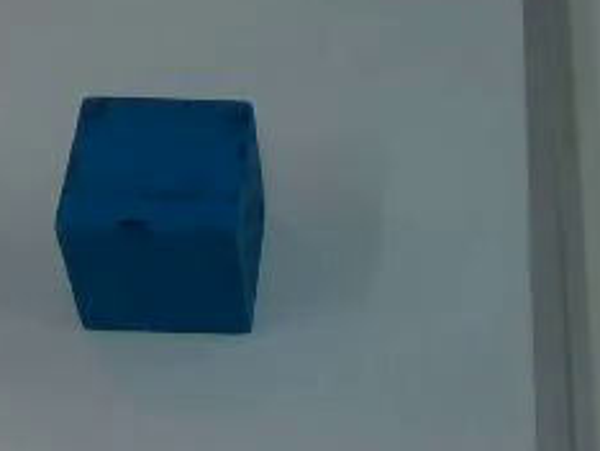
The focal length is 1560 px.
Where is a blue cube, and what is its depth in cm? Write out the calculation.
Pixel: (160, 219)
Opposite edges: (156, 332), (162, 99)
Apparent size = sqrt((162 - 156)**2 + (332 - 99)**2) = 233 px
Real size ~ 6.8 cm
Distance = focal length * real size / apparent size = 1560 * 6.8 / 233 = 45.5 cm
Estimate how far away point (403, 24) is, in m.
0.54
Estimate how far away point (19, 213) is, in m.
0.49
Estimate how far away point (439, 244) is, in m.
0.48
